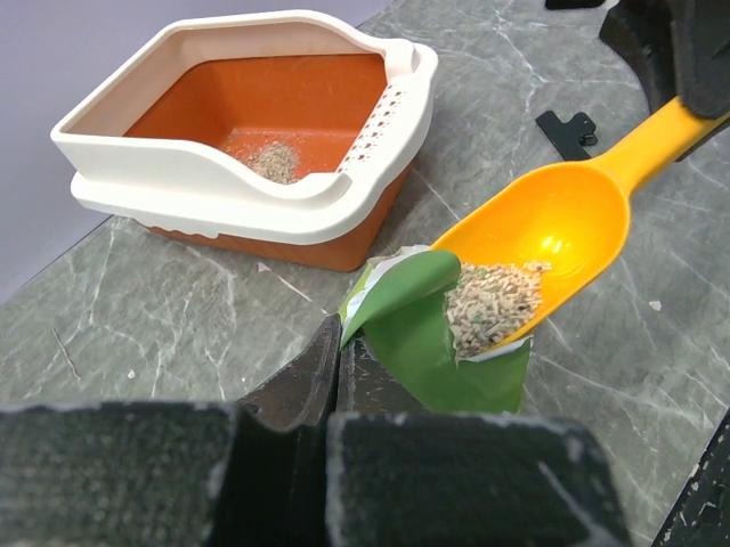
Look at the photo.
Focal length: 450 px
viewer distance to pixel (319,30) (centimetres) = 50
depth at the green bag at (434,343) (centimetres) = 17
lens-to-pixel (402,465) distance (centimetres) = 3
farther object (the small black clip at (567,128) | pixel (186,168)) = small black clip at (567,128)
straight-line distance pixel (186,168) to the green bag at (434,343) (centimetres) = 32
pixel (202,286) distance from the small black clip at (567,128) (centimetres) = 45
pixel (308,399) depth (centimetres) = 8
